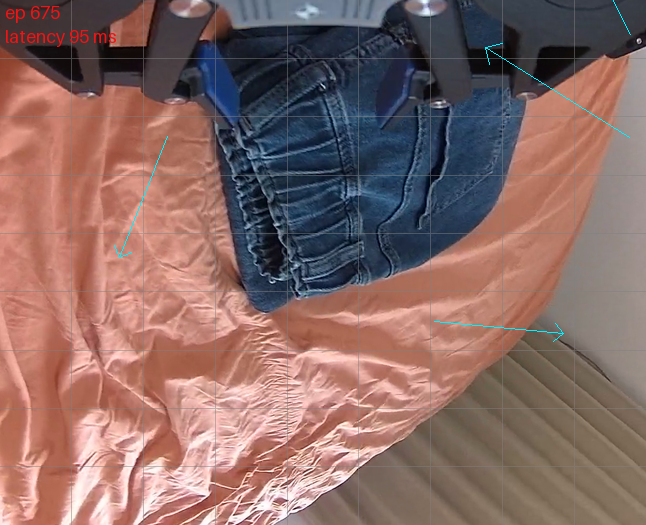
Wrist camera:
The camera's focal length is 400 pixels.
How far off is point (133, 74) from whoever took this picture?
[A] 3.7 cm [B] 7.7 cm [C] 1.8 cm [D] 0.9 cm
B
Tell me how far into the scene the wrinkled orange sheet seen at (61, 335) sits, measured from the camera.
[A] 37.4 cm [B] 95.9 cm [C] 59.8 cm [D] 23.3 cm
D
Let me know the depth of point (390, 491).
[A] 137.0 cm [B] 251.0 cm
A
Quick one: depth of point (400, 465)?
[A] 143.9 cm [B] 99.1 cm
A
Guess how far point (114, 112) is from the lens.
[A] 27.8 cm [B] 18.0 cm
B
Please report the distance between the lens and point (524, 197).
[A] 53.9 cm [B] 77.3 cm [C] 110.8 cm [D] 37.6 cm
A
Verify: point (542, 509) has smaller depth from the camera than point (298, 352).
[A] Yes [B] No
B
